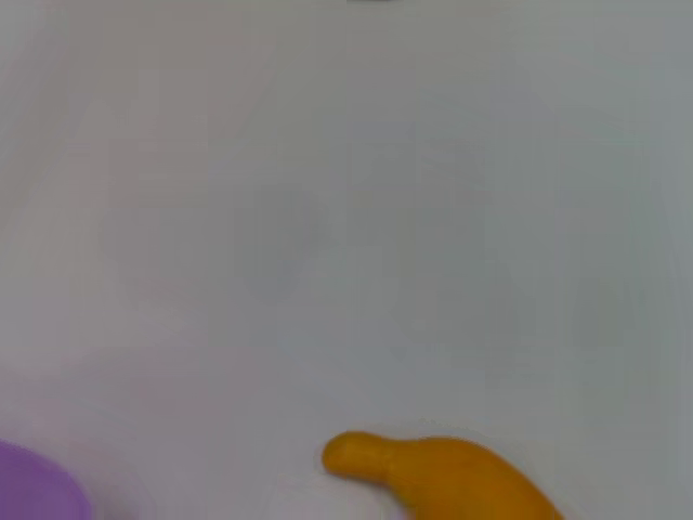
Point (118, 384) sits 27.6 centimetres from the camera.
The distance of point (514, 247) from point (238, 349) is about 13.6 centimetres.
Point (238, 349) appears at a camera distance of 28.3 centimetres.
